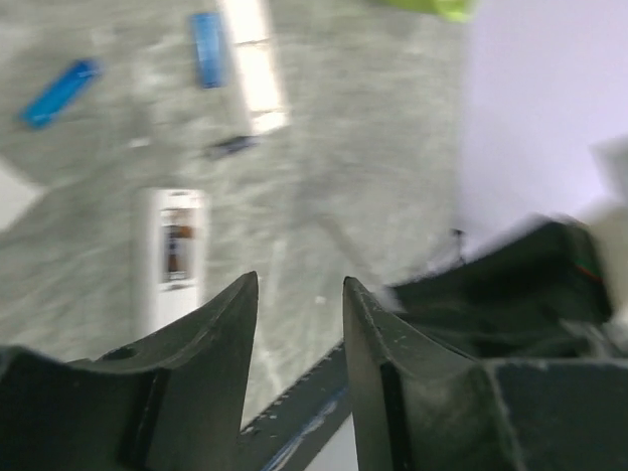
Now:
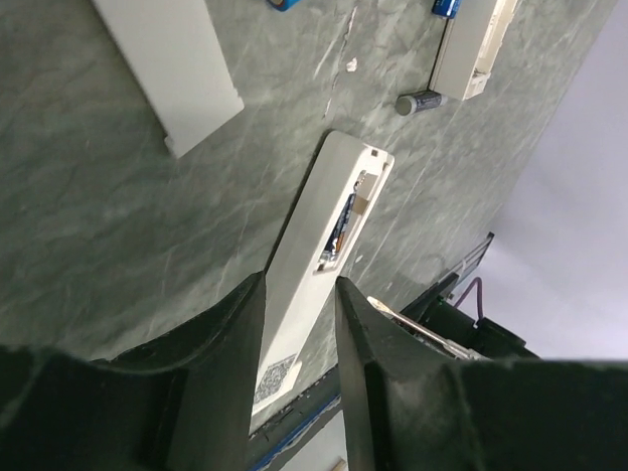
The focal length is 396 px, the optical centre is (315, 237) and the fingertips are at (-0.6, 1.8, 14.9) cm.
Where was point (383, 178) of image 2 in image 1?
[202, 208]
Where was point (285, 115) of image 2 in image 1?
[88, 189]
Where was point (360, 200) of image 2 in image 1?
[187, 229]
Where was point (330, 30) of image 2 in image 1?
[100, 128]
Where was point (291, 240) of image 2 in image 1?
[137, 271]
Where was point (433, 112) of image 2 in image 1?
[259, 149]
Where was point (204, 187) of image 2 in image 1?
[35, 250]
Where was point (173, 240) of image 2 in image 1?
[24, 290]
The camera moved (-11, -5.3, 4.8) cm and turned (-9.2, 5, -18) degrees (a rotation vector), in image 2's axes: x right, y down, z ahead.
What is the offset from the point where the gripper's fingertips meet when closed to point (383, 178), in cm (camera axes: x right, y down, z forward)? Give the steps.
In image 1: (202, 208)
Lens distortion: small
Without the rotation = (202, 208) rotated by (9.2, -5, 18) degrees = (186, 100)
Shift in x = 186 - 383 = -197 px
Pixels from centre = 186 - 315 = -129 px
Depth = (focal length × move right - pixels from centre × move ahead) / shift = (396 × (-11) - (-129) × 4.8) / (-197) = (-4356 - (-619.2)) / (-197) = -3736.8 / (-197) = 19.0 cm
Right of the camera = (x - centre x) × depth / focal length = (383 - 315) × 19.0 / 396 = 3.3 cm
Down from the camera = (y - centre y) × depth / focal length = (178 - 237) × 19.0 / 396 = -2.8 cm
From the fingertips = (right, down, depth) - fingertips = (3.3, -2.8, 19.0) - (-0.6, 1.8, 14.9) = (3.9, -4.6, 4.1) cm
Would closing now pinch that exact spot? no
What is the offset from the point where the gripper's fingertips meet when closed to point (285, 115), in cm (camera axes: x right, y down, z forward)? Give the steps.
In image 1: (88, 189)
Lens distortion: small
Without the rotation = (88, 189) rotated by (9.2, -5, 18) degrees = (67, 37)
Shift in x = 67 - 285 = -218 px
Pixels from centre = 67 - 315 = -248 px
Depth = (focal length × move right - pixels from centre × move ahead) / shift = (396 × (-11) - (-248) × 4.8) / (-218) = (-4356 - (-1190.4)) / (-218) = -3165.6 / (-218) = 14.5 cm
Right of the camera = (x - centre x) × depth / focal length = (285 - 315) × 14.5 / 396 = -1.1 cm
Down from the camera = (y - centre y) × depth / focal length = (115 - 237) × 14.5 / 396 = -4.5 cm
From the fingertips = (right, down, depth) - fingertips = (-1.1, -4.5, 14.5) - (-0.6, 1.8, 14.9) = (-0.5, -6.3, -0.4) cm
Would closing now pinch that exact spot? no
